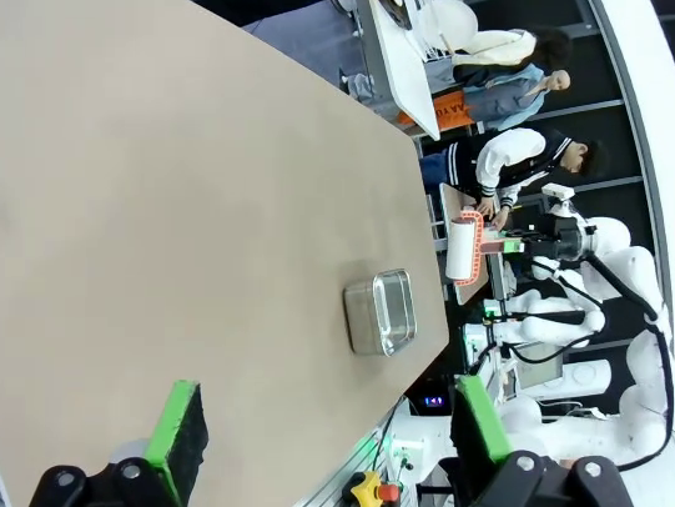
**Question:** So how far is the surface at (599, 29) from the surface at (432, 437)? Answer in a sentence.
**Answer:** The vector from the surface at (599, 29) to the surface at (432, 437) has a length of 519.6 centimeters.

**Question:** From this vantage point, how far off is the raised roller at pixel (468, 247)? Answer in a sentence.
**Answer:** Relative to the camera, the raised roller at pixel (468, 247) sits at a depth of 75.9 centimeters.

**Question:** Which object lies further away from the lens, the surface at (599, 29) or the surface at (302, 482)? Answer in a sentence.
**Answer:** Out of the surface at (599, 29) and the surface at (302, 482), the one further from the camera is the surface at (599, 29).

